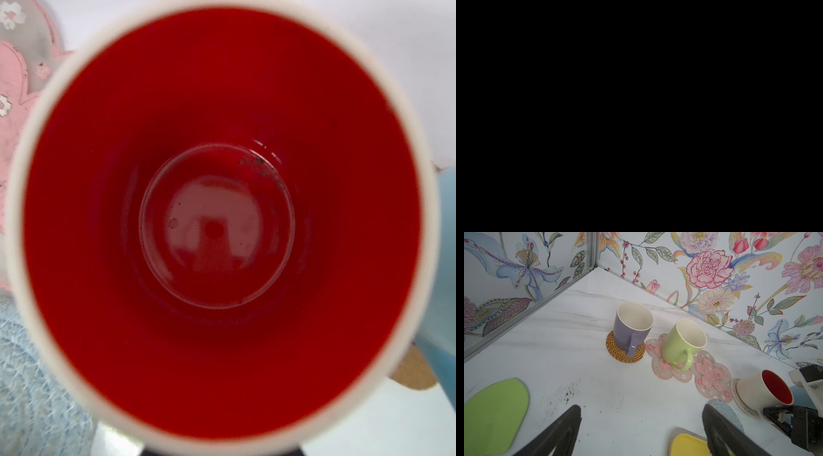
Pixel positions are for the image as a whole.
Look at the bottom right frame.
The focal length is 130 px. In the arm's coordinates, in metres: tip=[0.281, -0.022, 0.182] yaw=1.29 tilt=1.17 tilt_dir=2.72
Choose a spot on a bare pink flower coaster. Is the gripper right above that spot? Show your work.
Bare pink flower coaster: pixel (710, 375)
Where the gripper would land: (609, 435)
Offset right in the picture ≈ 0.285 m
Offset up in the picture ≈ 0.146 m
Picture right, in the arm's axes = (cos(yaw), sin(yaw)) = (cos(1.29), sin(1.29)) = (0.277, 0.961)
Picture up, in the arm's axes = (-sin(yaw), cos(yaw)) = (-0.961, 0.277)
Move = offset right × picture right + offset up × picture up = 0.285 × (0.277, 0.961) + 0.146 × (-0.961, 0.277) = (-0.061, 0.314) m
Target = tip + move = (0.281, -0.022) + (-0.061, 0.314) = (0.220, 0.292) m
Length of the move = √((-0.061)² + 0.314²) = 0.320 m
Lined up (within 0.02 m)? 0.320 ≥ 0.02, so no
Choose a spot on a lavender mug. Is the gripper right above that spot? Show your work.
Lavender mug: pixel (631, 329)
Where the gripper would land: (609, 435)
Offset right in the picture ≈ 0.007 m
Offset up in the picture ≈ 0.160 m
Picture right, in the arm's axes = (cos(yaw), sin(yaw)) = (cos(1.29), sin(1.29)) = (0.277, 0.961)
Picture up, in the arm's axes = (-sin(yaw), cos(yaw)) = (-0.961, 0.277)
Move = offset right × picture right + offset up × picture up = 0.007 × (0.277, 0.961) + 0.160 × (-0.961, 0.277) = (-0.152, 0.051) m
Target = tip + move = (0.281, -0.022) + (-0.152, 0.051) = (0.129, 0.029) m
Length of the move = √((-0.152)² + 0.051²) = 0.160 m
Lined up (within 0.02 m)? 0.160 ≥ 0.02, so no
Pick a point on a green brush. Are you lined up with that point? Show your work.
Green brush: pixel (493, 414)
Where the gripper would land: (609, 435)
Offset right in the picture ≈ -0.174 m
Offset up in the picture ≈ 0.021 m
Picture right, in the arm's axes = (cos(yaw), sin(yaw)) = (cos(1.29), sin(1.29)) = (0.277, 0.961)
Picture up, in the arm's axes = (-sin(yaw), cos(yaw)) = (-0.961, 0.277)
Move = offset right × picture right + offset up × picture up = -0.174 × (0.277, 0.961) + 0.021 × (-0.961, 0.277) = (-0.068, -0.161) m
Target = tip + move = (0.281, -0.022) + (-0.068, -0.161) = (0.213, -0.183) m
Length of the move = √((-0.068)² + (-0.161)²) = 0.175 m
Lined up (within 0.02 m)? 0.175 ≥ 0.02, so no
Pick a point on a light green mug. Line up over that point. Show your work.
Light green mug: pixel (681, 344)
Where the gripper would land: (609, 435)
Offset right in the picture ≈ 0.122 m
Offset up in the picture ≈ 0.150 m
Picture right, in the arm's axes = (cos(yaw), sin(yaw)) = (cos(1.29), sin(1.29)) = (0.277, 0.961)
Picture up, in the arm's axes = (-sin(yaw), cos(yaw)) = (-0.961, 0.277)
Move = offset right × picture right + offset up × picture up = 0.122 × (0.277, 0.961) + 0.150 × (-0.961, 0.277) = (-0.110, 0.159) m
Target = tip + move = (0.281, -0.022) + (-0.110, 0.159) = (0.171, 0.137) m
Length of the move = √((-0.110)² + 0.159²) = 0.193 m
Lined up to begin with (within 0.02 m)? 0.193 ≥ 0.02, so no
